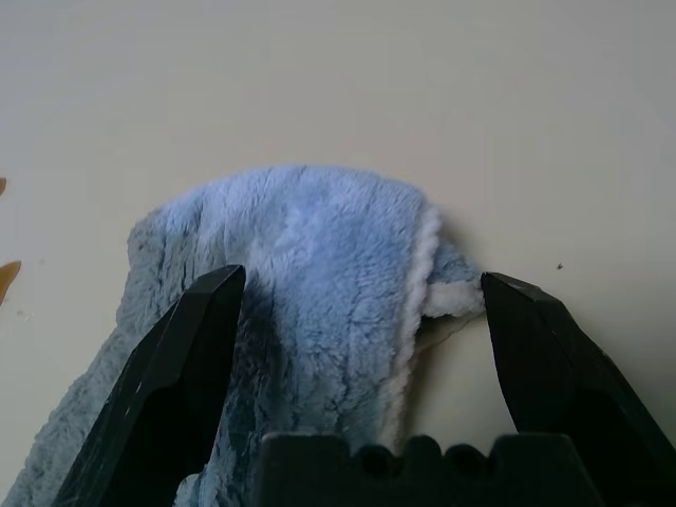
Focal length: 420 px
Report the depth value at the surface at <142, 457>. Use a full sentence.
The image puts the surface at <142, 457> at a depth of 6.8 cm.
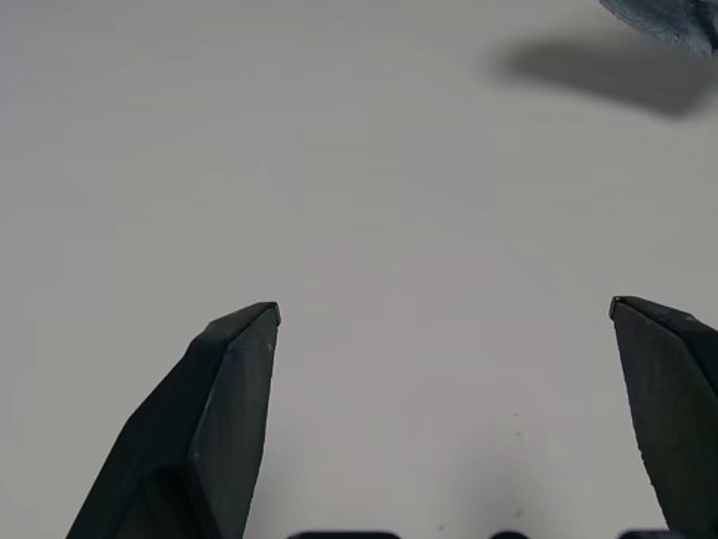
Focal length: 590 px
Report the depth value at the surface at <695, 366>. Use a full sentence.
The image puts the surface at <695, 366> at a depth of 9.0 cm.
